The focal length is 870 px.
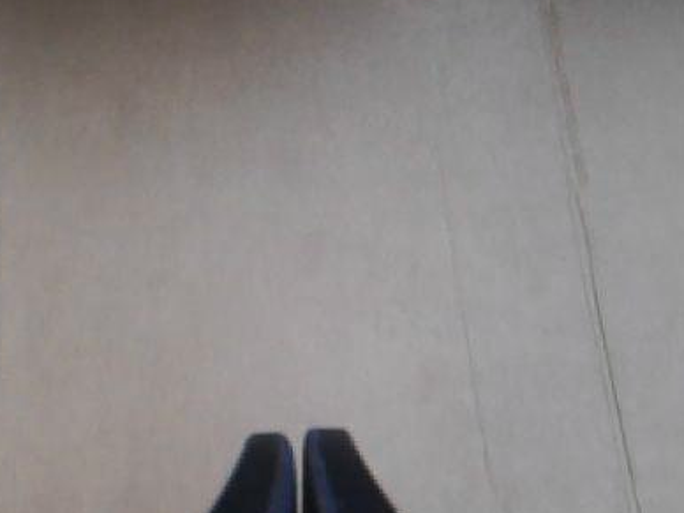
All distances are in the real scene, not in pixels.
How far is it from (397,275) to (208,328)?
61mm

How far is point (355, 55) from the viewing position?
29.7 cm

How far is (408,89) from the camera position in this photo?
0.965 ft

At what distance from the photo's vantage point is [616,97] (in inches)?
11.64

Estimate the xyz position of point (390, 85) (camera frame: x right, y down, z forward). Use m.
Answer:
(0.016, -0.057, 0.294)

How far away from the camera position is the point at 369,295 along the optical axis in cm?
27.0

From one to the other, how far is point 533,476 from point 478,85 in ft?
0.419

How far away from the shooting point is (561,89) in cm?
29.6

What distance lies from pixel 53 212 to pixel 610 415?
18.2 cm

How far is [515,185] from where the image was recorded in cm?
28.4

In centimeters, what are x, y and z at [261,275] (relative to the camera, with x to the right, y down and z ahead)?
(-2.5, 0.6, 27.1)

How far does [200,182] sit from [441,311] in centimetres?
8.7

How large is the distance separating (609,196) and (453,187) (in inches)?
1.93

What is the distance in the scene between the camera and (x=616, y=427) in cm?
26.2

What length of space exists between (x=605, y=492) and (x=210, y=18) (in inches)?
7.79

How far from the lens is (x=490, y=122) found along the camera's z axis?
291 mm

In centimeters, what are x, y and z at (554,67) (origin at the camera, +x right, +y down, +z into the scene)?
(7.1, -6.3, 29.9)

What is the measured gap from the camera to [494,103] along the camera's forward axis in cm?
29.4
